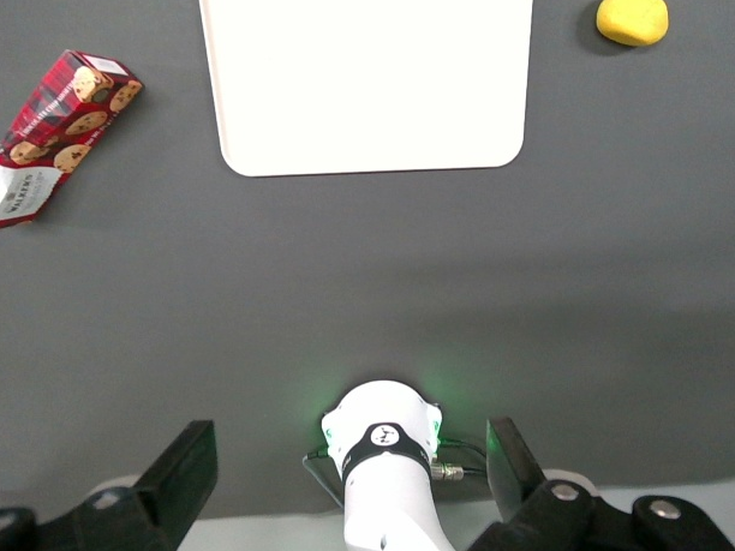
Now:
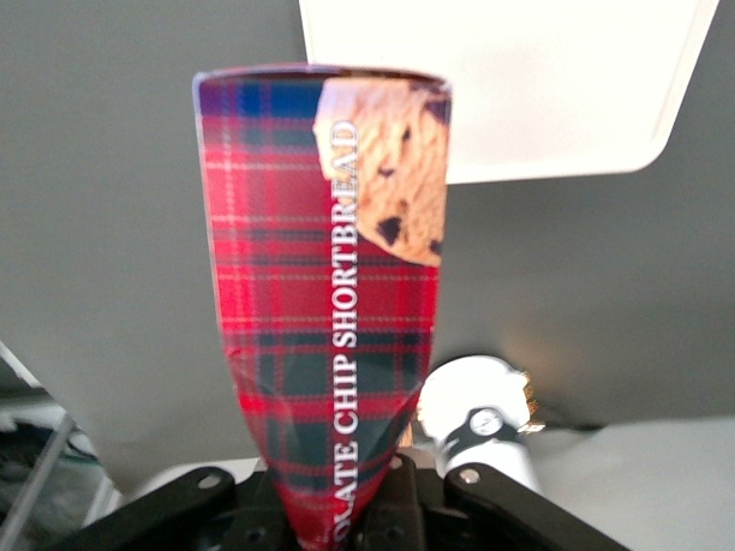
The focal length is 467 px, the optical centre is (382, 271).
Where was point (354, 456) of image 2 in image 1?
moved
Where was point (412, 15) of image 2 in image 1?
[286, 29]
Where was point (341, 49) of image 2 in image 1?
[230, 52]
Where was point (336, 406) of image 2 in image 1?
moved
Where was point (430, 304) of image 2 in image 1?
moved
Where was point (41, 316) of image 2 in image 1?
out of view
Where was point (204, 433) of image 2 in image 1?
[77, 474]
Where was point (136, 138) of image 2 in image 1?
hidden
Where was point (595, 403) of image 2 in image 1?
hidden
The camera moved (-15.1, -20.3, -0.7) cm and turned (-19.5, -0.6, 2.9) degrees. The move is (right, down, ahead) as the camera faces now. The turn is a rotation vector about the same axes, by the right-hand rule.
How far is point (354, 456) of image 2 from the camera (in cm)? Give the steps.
In image 1: it moved, so can't triangulate
Depth by eye: about 8.1 cm
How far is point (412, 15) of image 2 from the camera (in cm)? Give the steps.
In image 1: (286, 29)
Lens distortion: small
With the camera's turn undone = (286, 29) rotated by (19.5, 0.6, -2.9) degrees = (243, -219)
Disparity in y = -219 - 15 = -234 px
Pixels from centre = -219 - 271 = -490 px
Depth = (focal length * move down - pixels from centre * move ahead) / disparity = (467 * (-20.3) - (-490) * (-0.7)) / (-234) = (-9480.1 - 343) / (-234) = -9823.1 / (-234) = 42.0 cm
